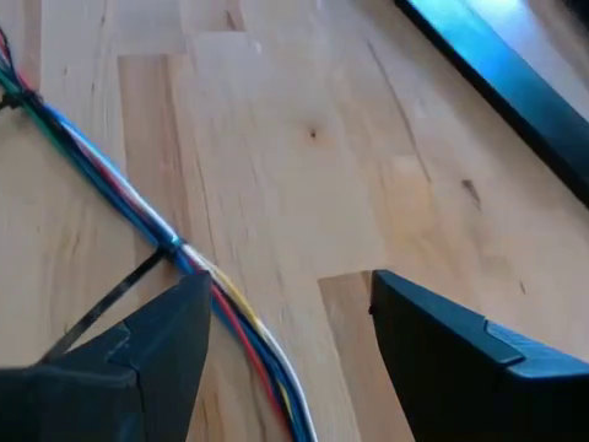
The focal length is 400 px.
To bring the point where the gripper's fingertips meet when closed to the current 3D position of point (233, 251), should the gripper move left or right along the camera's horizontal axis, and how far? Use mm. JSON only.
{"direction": "left", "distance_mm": 31}

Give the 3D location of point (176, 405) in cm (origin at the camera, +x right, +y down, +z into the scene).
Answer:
(-2.2, 3.4, 7.1)

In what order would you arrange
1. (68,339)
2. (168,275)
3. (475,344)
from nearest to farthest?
(475,344)
(68,339)
(168,275)

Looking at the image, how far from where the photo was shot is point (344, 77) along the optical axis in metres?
0.271

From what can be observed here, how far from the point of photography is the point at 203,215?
0.664 feet

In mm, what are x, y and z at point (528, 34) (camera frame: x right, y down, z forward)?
(191, -153, 344)

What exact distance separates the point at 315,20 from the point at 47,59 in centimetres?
18.3

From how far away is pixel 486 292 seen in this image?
223 mm

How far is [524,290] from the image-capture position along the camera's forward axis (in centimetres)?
23.0

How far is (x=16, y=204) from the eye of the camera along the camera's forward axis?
7.11 inches

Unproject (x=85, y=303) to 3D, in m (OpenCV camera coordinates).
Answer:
(-0.094, 0.037, 0.169)

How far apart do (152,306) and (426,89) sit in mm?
264

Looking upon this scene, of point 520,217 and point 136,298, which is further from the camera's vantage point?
point 520,217

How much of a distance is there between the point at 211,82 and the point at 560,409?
0.235 m

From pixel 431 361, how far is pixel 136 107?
20.7cm

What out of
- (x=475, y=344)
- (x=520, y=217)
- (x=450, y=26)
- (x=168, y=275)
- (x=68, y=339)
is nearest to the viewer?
(x=475, y=344)

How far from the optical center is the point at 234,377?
172 mm

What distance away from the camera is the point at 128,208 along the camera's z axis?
193 mm

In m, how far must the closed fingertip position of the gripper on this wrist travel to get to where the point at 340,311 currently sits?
0.094

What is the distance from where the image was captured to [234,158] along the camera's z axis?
22.2 centimetres

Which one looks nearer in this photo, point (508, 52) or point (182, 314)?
point (182, 314)

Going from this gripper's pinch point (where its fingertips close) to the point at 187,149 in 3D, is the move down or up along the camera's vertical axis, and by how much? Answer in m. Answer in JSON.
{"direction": "up", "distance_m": 0.059}

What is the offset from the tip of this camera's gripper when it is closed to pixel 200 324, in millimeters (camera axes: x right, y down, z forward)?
(-21, 4, -24)

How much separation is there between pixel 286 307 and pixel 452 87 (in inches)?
8.04

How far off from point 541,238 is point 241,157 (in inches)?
7.27

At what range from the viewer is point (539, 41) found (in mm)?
344

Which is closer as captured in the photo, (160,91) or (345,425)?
(345,425)
